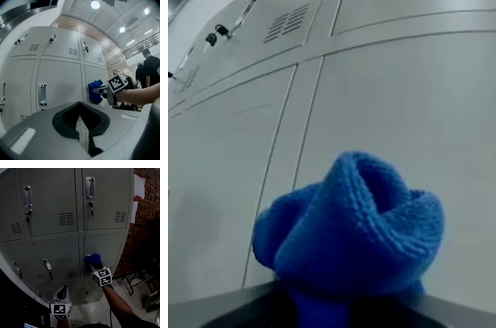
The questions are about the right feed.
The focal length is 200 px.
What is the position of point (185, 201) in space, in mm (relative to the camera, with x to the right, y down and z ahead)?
(-182, 44, 210)

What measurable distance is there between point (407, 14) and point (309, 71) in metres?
0.106

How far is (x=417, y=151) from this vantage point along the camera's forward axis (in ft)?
0.358

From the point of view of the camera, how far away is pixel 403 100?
0.125 m

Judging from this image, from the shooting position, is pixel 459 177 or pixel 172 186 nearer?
pixel 459 177

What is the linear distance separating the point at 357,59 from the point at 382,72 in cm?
3.0

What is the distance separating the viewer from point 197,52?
0.456m

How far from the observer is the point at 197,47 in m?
0.486

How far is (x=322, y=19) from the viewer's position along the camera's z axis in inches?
8.21

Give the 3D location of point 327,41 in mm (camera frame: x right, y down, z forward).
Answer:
(-4, -124, 185)

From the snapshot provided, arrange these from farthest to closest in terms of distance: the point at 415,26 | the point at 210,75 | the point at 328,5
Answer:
1. the point at 210,75
2. the point at 328,5
3. the point at 415,26

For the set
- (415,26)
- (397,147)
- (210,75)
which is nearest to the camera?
(397,147)

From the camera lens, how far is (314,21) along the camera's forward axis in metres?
0.214

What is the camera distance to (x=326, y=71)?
0.168 metres

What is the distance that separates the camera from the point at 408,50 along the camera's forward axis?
0.138 m

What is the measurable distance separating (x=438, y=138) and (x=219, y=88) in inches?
11.64

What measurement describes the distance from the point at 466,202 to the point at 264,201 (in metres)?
0.135

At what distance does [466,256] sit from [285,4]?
1.298ft

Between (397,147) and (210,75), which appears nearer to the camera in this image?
(397,147)

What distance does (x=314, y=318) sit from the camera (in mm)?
71

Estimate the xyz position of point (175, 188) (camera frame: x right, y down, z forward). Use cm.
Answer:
(-22.2, 3.1, 23.6)

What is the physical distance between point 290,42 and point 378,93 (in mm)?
150
